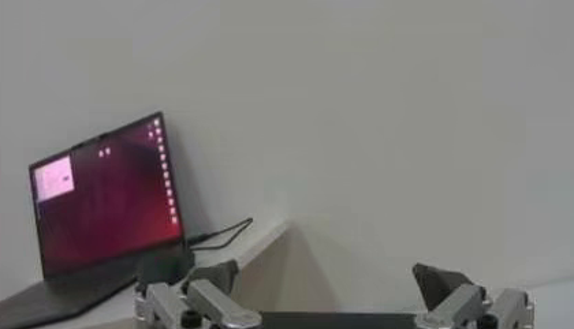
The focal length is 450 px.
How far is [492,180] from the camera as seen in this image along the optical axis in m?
0.671

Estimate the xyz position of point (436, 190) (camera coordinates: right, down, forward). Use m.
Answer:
(0.239, 0.041, 0.704)

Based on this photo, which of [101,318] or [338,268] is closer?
[101,318]

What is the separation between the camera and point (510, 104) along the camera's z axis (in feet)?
2.100

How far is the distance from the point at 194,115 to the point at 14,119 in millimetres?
465

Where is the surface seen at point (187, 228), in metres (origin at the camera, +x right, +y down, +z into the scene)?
(-0.194, 0.127, 0.901)

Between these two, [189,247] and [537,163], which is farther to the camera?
[189,247]

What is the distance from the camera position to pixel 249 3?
76.0 cm

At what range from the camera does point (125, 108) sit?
0.901 meters

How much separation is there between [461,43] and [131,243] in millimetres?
680

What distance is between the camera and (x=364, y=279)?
779 mm

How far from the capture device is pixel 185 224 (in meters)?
0.901

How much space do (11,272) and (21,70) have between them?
0.494m

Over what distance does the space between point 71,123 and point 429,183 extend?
73.2 cm

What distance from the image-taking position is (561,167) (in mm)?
631

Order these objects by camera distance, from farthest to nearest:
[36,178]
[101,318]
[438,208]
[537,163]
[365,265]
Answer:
[36,178], [365,265], [438,208], [537,163], [101,318]

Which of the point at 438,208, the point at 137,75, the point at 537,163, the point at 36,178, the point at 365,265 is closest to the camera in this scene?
the point at 537,163

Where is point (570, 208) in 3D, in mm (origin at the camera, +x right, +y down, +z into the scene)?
(417, 64, 636)

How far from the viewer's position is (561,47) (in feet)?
1.970

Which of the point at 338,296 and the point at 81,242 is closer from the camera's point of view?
the point at 338,296

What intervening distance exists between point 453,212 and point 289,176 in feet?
0.924

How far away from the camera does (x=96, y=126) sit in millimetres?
936

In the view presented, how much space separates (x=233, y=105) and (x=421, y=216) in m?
0.378
